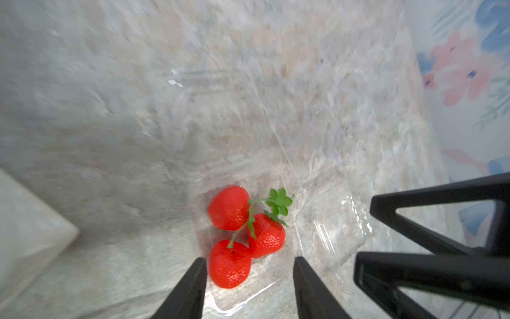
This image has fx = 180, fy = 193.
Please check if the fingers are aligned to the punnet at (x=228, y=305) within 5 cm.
no

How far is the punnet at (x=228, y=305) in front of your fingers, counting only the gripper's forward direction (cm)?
3.6 cm

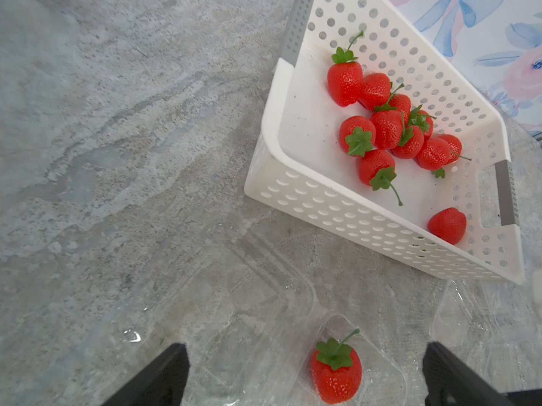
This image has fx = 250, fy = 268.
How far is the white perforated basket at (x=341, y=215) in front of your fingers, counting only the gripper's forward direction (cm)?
10.7 cm

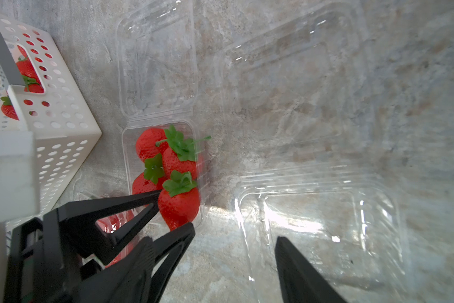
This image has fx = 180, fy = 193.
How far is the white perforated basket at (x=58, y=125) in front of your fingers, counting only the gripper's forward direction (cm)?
13.8 cm

